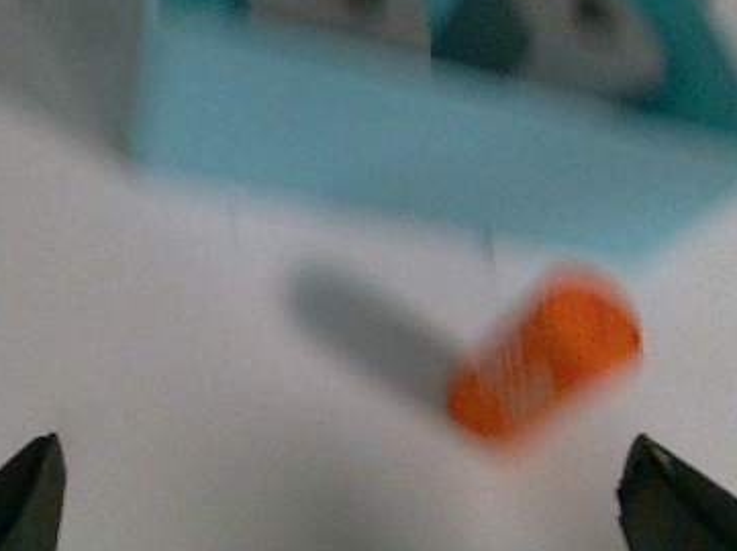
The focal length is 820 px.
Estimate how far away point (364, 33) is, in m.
0.41
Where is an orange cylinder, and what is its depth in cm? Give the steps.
Position in the image: (544, 356)
Opposite edges: (506, 325), (577, 401)
Apparent size = √((577 - 506)² + (401 - 325)²) = 104 px
Physical size ≈ 4.1 cm
Distance from the camera = focal length · physical size / apparent size = 820 · 4.1 / 104 = 32.3 cm
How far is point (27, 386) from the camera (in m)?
0.34
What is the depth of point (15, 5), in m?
0.48
